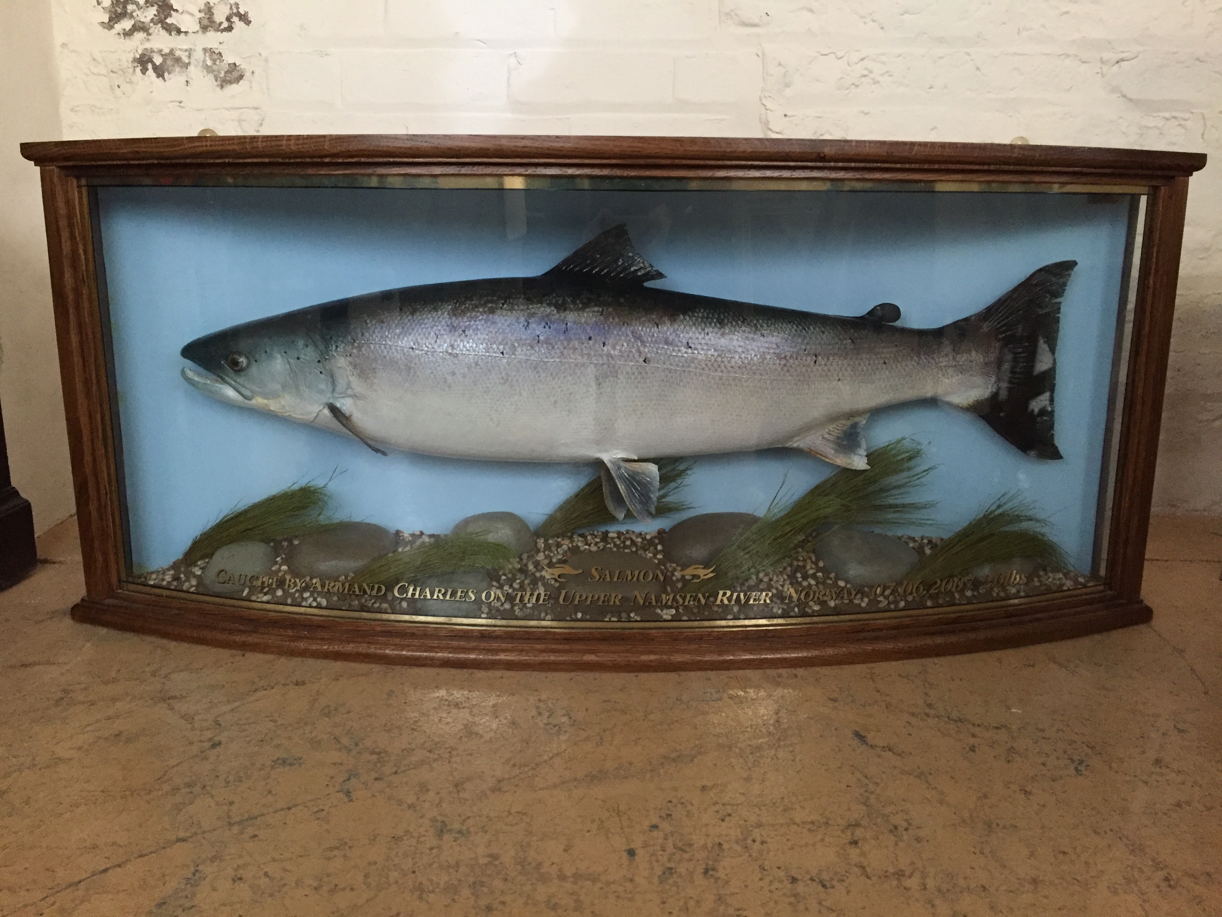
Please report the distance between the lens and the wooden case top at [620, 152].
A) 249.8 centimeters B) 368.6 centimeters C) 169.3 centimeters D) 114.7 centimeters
D
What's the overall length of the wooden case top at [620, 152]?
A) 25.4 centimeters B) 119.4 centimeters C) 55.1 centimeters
B
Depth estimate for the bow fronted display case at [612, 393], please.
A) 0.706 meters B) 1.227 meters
B
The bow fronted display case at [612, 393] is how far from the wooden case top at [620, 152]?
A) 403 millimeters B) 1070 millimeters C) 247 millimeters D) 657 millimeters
C
